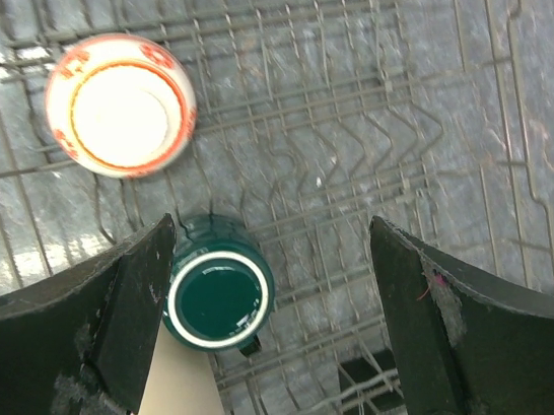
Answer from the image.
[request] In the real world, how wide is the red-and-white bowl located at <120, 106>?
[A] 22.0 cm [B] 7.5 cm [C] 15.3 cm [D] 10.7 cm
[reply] [D] 10.7 cm
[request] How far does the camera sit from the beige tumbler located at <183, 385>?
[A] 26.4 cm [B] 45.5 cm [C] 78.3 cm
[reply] [A] 26.4 cm
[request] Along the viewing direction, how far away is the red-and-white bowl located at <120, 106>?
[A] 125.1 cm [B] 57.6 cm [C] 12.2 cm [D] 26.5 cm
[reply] [D] 26.5 cm
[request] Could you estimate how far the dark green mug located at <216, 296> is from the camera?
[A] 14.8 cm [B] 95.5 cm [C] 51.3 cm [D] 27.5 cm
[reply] [D] 27.5 cm
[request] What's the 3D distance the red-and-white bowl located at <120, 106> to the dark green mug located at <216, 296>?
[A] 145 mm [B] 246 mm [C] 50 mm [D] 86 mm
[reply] [A] 145 mm
